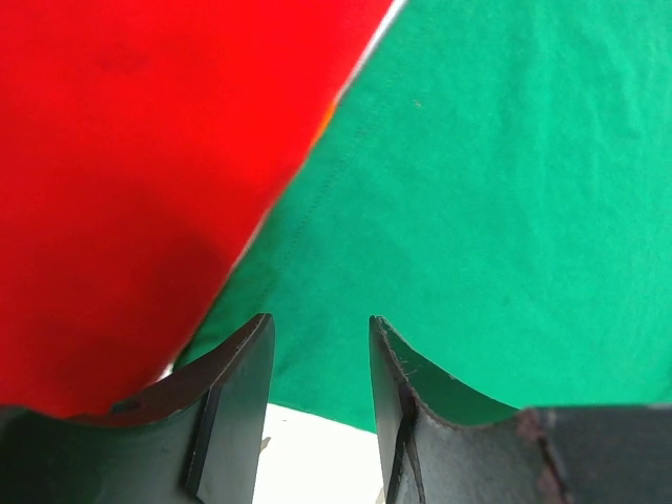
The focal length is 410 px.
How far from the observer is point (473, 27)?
7.89 inches

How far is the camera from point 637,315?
1.201ft

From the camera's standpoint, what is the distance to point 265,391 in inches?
4.93

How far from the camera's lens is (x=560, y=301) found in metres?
0.29

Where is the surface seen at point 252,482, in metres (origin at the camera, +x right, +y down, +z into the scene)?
(-0.024, 0.061, 0.109)

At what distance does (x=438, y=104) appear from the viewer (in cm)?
20.0

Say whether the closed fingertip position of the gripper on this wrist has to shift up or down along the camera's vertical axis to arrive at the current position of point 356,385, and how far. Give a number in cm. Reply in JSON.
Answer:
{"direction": "down", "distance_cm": 4.4}

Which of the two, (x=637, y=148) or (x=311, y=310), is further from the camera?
(x=637, y=148)

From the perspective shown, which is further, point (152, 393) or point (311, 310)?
point (311, 310)

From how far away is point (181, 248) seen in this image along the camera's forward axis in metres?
0.14

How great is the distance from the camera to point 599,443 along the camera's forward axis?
0.104 ft

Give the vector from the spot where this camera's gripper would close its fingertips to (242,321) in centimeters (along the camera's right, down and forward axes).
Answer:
(-3.4, 0.3, 2.2)

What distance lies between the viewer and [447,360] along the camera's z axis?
0.25 metres

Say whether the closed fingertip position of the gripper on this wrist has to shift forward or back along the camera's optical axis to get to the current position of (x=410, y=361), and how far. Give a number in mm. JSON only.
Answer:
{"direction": "back", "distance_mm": 50}

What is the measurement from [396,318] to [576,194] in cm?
16.2

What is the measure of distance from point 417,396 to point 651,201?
0.36 meters

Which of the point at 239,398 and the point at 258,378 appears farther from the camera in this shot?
the point at 258,378

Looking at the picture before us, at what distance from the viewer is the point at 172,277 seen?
0.459ft

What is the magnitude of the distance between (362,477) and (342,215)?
0.15 m

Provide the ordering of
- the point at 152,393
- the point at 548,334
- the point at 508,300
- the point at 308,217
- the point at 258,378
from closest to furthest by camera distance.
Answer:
the point at 152,393 < the point at 258,378 < the point at 308,217 < the point at 508,300 < the point at 548,334

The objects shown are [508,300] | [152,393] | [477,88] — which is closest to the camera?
[152,393]

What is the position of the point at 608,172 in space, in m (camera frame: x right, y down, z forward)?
(0.191, -0.059, 0.291)

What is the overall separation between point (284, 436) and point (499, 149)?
0.19 metres

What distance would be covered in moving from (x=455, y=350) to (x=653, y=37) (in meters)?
0.26

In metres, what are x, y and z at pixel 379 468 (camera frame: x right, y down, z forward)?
(0.021, 0.124, 0.237)

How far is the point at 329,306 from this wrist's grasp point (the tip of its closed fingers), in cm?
4.4

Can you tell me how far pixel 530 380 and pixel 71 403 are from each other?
0.28 meters
